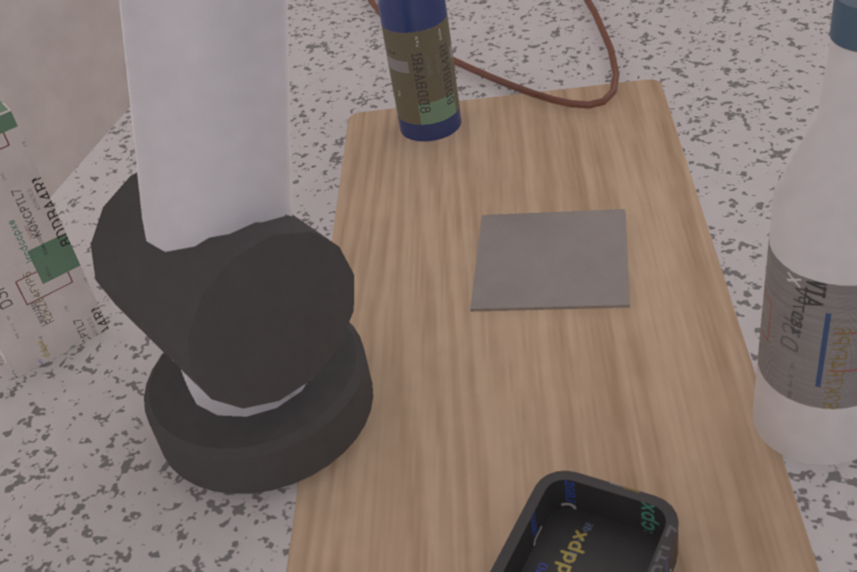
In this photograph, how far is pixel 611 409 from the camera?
1.809 feet

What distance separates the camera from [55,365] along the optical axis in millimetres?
641

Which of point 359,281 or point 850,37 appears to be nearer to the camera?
point 850,37

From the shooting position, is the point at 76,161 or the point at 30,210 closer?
the point at 30,210

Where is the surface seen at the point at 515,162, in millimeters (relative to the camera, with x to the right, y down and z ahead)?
(62, -89, 743)

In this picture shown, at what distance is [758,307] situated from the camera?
0.596 meters

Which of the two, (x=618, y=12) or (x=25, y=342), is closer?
(x=25, y=342)

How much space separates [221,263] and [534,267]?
0.245m

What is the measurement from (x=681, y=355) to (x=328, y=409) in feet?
0.649

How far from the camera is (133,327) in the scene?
66.0 cm

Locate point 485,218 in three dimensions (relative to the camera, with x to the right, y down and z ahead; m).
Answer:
(0.038, -0.045, 0.693)

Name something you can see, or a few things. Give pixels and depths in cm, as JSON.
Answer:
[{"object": "tile", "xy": [552, 261], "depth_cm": 64.9}]

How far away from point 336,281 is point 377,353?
115 mm

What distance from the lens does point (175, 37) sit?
422mm

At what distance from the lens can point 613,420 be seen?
54.5 centimetres

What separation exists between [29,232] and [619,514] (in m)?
0.365

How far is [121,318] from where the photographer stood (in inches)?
26.30

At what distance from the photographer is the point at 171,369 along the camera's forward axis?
571 mm
